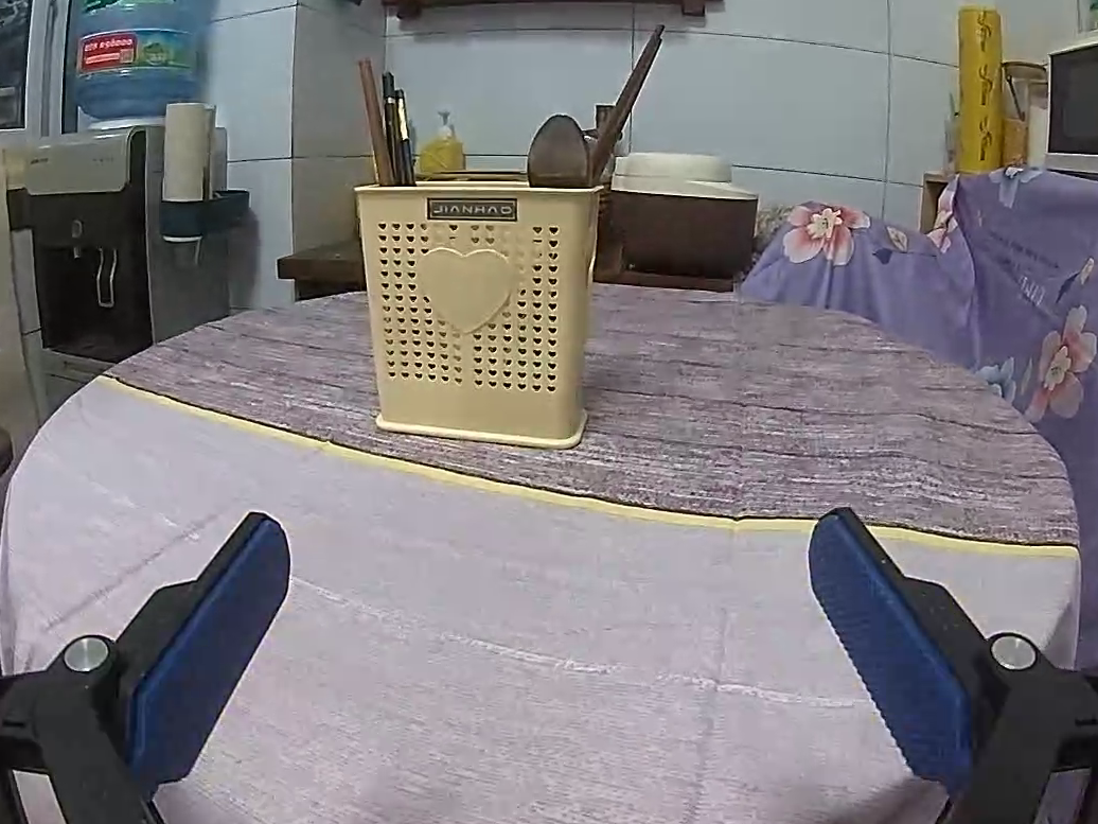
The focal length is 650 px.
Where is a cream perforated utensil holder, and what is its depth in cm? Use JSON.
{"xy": [479, 275], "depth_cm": 36.8}
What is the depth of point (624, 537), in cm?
29.5
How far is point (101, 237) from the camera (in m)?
0.92
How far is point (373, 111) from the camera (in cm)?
40.4
